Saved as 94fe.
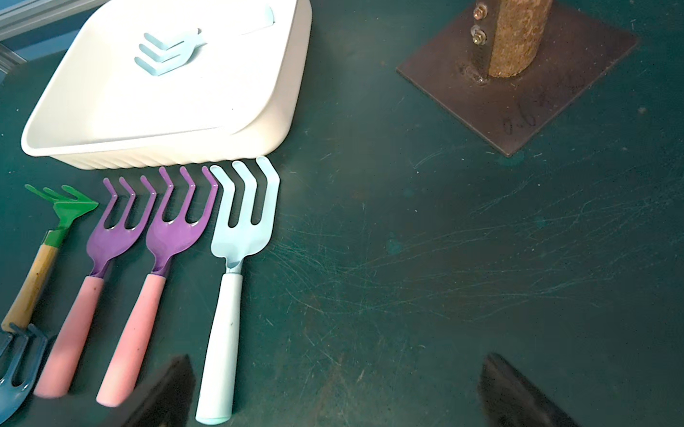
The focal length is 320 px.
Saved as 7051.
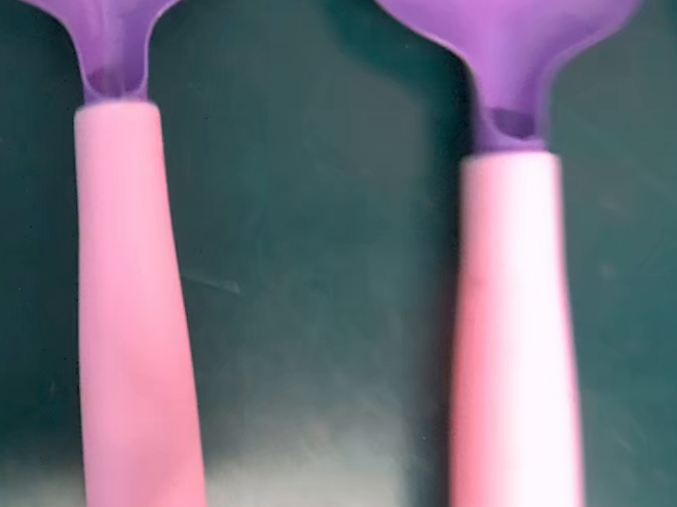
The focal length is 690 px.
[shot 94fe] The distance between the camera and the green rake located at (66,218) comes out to 39.6 centimeters.
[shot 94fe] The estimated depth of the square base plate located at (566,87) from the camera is 28.3 centimeters.
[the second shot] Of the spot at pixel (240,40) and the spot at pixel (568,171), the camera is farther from the spot at pixel (568,171).
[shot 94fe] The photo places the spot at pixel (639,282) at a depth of 22.2 centimeters.
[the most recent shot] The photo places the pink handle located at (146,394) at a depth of 12.8 centimeters.
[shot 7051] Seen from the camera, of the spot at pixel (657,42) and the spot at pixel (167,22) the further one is the spot at pixel (657,42).
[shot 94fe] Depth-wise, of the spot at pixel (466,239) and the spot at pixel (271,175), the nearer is the spot at pixel (466,239).
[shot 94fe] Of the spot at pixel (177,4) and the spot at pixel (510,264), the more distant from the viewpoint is the spot at pixel (177,4).
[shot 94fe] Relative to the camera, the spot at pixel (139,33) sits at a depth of 46.2 centimeters.
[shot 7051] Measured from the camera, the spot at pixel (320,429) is 15.9 centimeters away.
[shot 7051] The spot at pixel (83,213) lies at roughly 12.6 centimeters from the camera.
